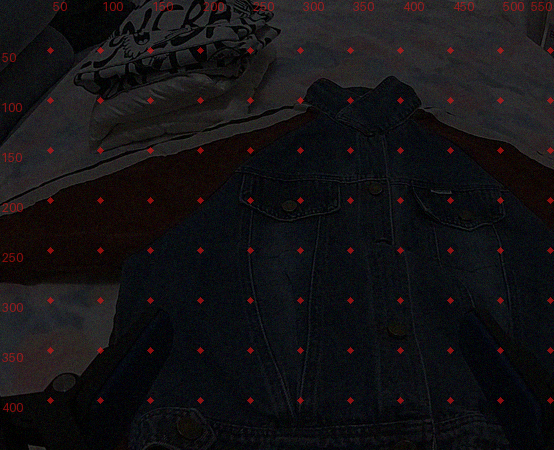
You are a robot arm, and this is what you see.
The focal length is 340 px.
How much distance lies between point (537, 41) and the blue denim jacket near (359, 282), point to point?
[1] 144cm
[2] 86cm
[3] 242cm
[1] 144cm
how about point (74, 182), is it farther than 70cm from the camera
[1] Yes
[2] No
[2] No
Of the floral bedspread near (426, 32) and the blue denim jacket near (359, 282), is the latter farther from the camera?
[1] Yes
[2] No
[2] No
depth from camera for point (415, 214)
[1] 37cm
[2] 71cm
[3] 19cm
[1] 37cm
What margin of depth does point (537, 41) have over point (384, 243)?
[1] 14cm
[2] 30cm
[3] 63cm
[3] 63cm
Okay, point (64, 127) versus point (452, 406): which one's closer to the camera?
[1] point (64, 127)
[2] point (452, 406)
[2] point (452, 406)
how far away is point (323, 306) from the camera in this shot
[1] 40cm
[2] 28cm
[2] 28cm
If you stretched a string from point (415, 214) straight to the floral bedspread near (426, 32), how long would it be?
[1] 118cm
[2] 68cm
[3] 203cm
[2] 68cm
